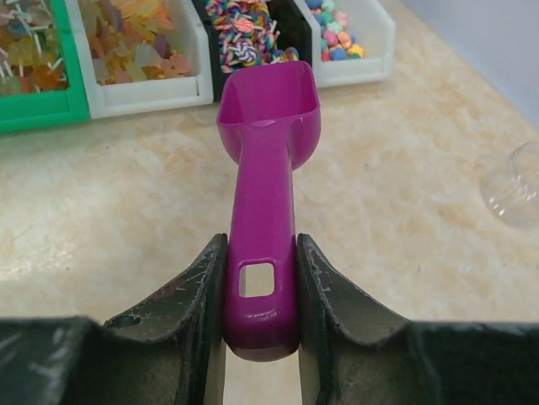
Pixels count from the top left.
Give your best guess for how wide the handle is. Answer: 0.021 m
